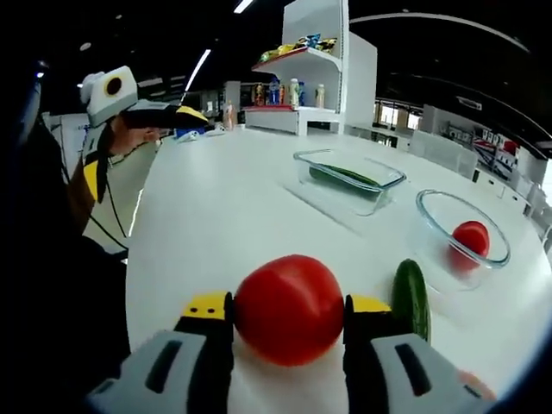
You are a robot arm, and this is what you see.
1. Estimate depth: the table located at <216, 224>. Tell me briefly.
Roughly 24.0cm from the viewpoint.
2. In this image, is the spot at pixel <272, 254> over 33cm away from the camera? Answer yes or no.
No.
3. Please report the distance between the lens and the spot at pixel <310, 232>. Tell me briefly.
23.2cm from the camera.
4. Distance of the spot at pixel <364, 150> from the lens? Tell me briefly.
Looks like 72.3cm.
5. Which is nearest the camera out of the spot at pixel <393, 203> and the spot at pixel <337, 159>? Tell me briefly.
It looks like the spot at pixel <393, 203> is nearer.
